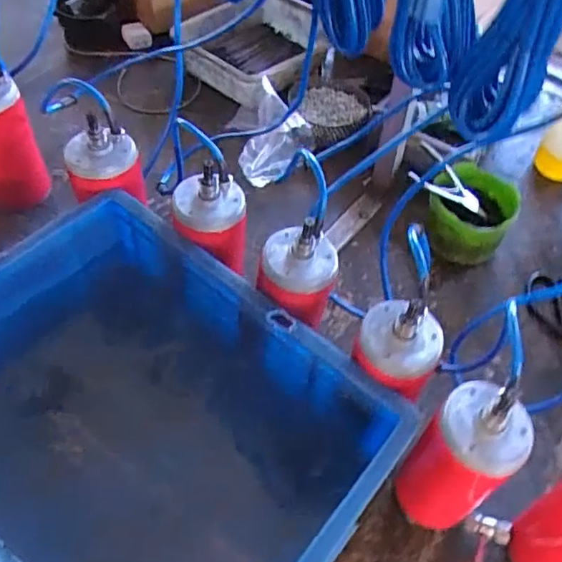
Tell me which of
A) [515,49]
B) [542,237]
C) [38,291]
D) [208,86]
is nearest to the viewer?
[515,49]

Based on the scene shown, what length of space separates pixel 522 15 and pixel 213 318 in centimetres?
39.4

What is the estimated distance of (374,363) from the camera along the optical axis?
49.1cm

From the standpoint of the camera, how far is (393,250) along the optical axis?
2.590 ft

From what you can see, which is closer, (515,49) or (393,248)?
(515,49)

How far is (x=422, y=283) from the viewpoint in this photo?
1.584 feet

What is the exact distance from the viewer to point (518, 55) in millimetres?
387

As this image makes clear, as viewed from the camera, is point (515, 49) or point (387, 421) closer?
point (515, 49)

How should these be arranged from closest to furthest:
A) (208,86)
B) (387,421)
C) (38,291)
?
(387,421) → (38,291) → (208,86)

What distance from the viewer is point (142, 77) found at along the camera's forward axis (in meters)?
1.017

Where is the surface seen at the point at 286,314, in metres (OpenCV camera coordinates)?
(0.006, 0.031, 0.534)

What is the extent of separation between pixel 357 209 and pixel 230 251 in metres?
0.281

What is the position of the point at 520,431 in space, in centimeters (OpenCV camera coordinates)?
(19.2, 11.9, 44.8)

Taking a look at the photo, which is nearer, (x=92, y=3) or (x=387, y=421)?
(x=387, y=421)

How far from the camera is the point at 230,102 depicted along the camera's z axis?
0.927 metres

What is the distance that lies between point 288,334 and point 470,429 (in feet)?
0.577

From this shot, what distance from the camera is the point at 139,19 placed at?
95.6 cm

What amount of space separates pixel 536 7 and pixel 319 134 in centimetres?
50.0

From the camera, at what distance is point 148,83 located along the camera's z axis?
40.05 inches

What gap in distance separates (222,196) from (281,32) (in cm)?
55.5

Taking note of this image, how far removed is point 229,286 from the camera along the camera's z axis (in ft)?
1.796

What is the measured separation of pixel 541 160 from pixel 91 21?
2.586 feet

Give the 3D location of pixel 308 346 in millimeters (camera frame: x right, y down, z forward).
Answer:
(25, 58, 513)
